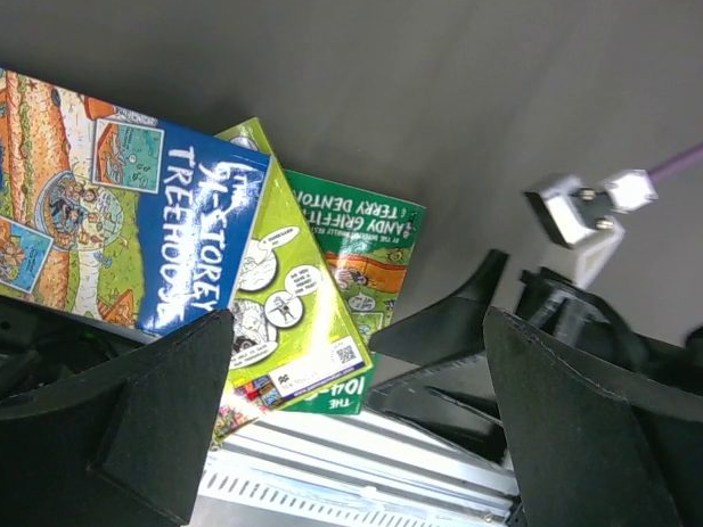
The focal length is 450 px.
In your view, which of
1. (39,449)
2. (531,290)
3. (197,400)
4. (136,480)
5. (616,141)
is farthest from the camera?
(616,141)

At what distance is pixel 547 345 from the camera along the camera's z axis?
0.349ft

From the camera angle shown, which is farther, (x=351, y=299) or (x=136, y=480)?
(x=351, y=299)

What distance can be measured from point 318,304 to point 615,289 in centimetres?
36.2

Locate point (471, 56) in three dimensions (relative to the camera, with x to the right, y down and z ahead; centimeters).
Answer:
(9.8, -17.0, 36.1)

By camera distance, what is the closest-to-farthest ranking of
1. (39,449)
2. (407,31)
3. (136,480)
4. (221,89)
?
(39,449)
(136,480)
(221,89)
(407,31)

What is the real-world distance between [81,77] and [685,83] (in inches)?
21.02

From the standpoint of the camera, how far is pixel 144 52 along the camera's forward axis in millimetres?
293

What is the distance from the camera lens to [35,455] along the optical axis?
0.199 feet

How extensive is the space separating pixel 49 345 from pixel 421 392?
0.821 ft

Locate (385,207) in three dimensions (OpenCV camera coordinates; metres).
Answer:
(0.027, -0.044, 0.353)

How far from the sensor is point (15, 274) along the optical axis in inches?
10.72

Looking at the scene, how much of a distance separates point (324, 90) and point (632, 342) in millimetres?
266

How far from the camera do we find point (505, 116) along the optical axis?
0.387 metres

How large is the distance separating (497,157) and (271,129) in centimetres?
20.1

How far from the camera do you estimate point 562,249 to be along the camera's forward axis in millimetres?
265

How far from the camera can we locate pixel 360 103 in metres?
0.346

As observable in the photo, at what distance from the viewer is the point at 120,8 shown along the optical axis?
11.11 inches

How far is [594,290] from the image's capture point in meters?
0.482

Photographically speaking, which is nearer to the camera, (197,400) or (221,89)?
(197,400)

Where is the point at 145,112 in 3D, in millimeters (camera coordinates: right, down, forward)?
(-141, -104, 303)

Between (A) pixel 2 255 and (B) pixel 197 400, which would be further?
(A) pixel 2 255

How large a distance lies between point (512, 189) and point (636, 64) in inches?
6.63
